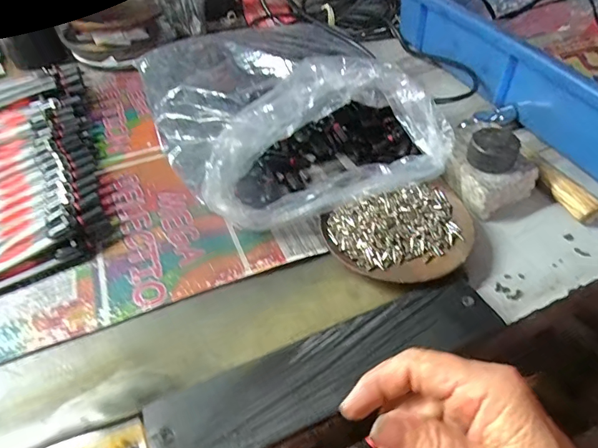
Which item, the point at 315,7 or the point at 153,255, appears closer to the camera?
the point at 153,255

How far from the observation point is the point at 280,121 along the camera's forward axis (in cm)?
39.4

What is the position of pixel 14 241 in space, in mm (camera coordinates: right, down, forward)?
(-221, 13, 343)

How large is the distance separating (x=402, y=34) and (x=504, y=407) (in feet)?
1.68

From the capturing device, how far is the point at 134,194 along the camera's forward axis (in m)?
0.40

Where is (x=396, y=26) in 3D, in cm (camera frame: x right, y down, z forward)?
(13.2, -26.6, 59.5)

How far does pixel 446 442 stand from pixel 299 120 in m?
0.29

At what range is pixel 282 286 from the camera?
0.32 m

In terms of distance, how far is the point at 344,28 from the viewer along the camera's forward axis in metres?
0.61

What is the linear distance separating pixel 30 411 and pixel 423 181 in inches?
12.75

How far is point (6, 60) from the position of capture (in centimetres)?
57.5

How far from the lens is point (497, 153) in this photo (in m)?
0.35

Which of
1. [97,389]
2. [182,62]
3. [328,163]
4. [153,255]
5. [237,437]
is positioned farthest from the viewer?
[182,62]

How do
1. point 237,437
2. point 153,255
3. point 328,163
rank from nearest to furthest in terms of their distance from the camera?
point 237,437 → point 153,255 → point 328,163

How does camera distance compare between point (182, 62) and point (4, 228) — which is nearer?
point (4, 228)

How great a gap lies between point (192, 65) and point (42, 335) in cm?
29.9

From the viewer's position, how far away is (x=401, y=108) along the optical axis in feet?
1.31

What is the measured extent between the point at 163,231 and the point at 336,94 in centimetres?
19.5

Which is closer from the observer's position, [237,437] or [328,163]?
[237,437]

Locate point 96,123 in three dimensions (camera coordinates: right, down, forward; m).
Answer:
(-0.219, -0.109, 0.479)

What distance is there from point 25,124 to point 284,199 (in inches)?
11.66

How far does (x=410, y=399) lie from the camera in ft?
0.74

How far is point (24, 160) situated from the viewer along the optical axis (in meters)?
0.41
